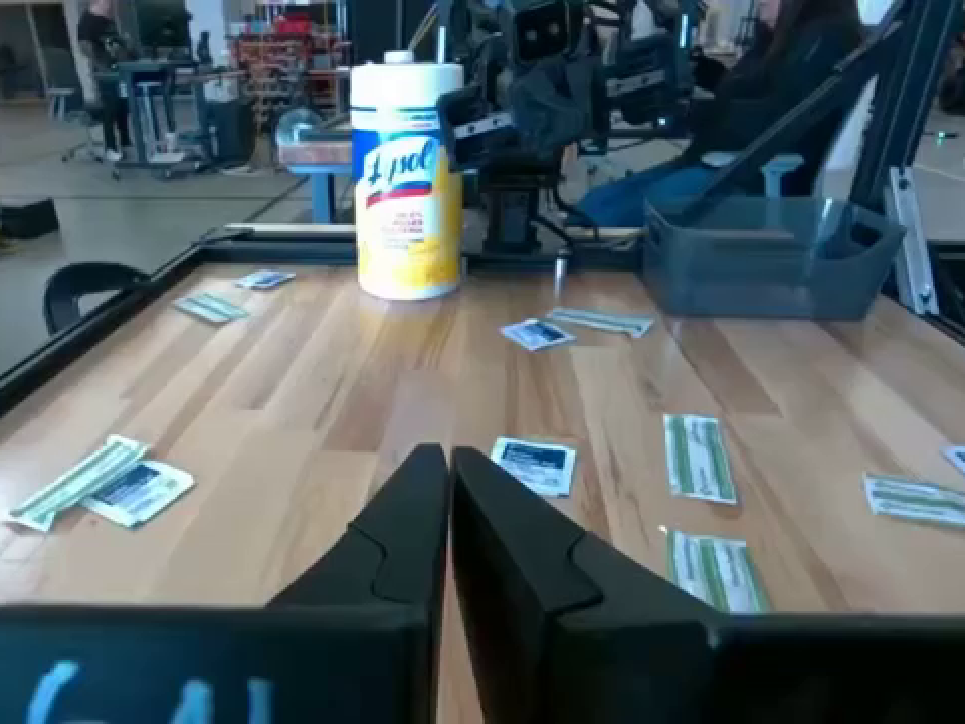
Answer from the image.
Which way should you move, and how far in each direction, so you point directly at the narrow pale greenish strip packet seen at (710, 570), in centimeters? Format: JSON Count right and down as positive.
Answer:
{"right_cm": 14.1, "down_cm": 14.2}
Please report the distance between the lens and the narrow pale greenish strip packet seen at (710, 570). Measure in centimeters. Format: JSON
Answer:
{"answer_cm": 31.3}
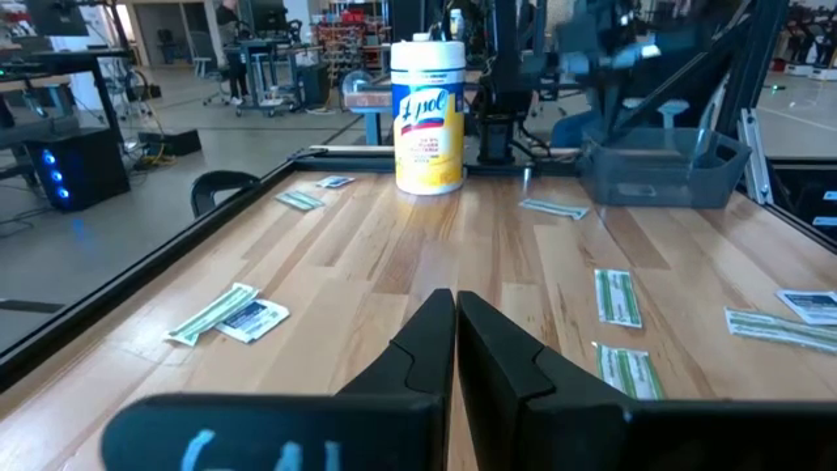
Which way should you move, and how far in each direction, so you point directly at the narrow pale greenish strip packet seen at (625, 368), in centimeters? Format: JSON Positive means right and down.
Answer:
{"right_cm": 14.2, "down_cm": 14.2}
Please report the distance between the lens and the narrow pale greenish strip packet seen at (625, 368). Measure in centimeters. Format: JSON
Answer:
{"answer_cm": 31.5}
